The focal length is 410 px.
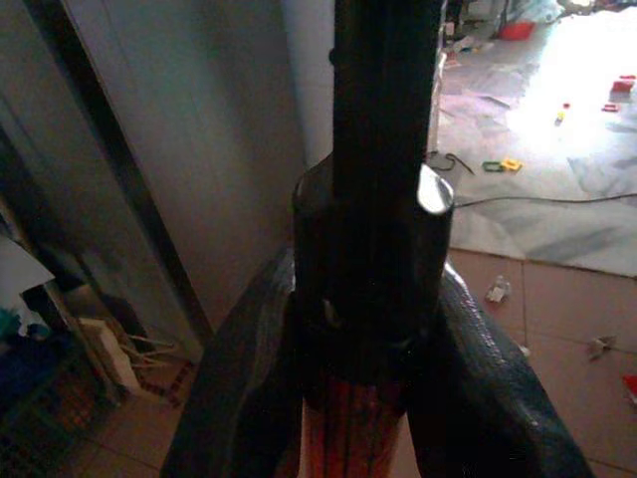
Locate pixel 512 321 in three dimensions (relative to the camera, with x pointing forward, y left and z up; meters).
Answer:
(1.034, -0.486, -0.216)

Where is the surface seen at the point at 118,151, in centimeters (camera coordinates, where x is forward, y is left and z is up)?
(58.8, 29.4, 12.3)

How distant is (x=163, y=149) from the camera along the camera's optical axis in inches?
25.37

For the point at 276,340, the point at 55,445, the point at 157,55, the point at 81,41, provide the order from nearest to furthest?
the point at 276,340 < the point at 81,41 < the point at 157,55 < the point at 55,445

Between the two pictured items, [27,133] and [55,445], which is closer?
[27,133]

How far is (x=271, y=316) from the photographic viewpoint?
0.067 m

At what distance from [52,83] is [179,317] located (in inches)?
18.39

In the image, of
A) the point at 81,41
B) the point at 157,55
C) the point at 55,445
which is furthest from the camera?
the point at 55,445

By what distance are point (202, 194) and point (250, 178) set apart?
0.563 ft

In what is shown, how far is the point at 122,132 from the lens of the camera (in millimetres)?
567

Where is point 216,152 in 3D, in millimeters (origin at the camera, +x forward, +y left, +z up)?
(773, 200, 159)

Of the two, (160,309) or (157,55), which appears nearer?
(157,55)

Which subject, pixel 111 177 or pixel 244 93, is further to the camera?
pixel 244 93

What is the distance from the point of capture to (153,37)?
23.59 inches

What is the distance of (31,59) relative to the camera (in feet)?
1.736

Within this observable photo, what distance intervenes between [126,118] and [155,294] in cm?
36.5

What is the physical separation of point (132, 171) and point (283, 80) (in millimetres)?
524

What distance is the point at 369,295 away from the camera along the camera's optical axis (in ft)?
0.196

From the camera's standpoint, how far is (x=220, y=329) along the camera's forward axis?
6.9cm

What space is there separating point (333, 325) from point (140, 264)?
76.6cm

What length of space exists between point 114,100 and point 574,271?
1.202 meters

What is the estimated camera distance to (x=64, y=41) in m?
0.497

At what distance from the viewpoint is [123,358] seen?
0.871m
